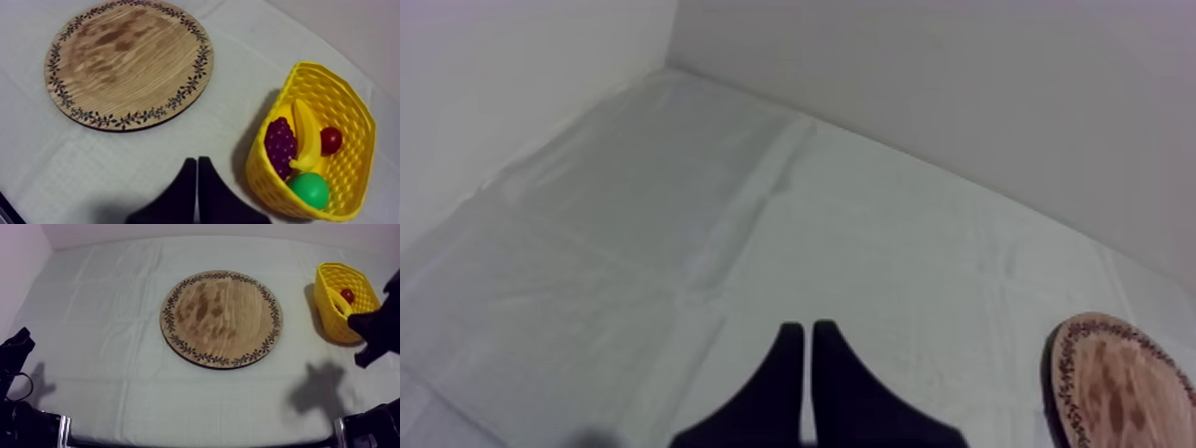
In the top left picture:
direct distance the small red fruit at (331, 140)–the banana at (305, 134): 5 centimeters.
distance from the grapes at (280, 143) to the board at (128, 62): 27 centimeters.
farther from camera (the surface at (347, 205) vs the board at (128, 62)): The board at (128, 62).
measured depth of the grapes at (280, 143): 30 centimeters.
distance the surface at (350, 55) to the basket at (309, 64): 31 centimeters.
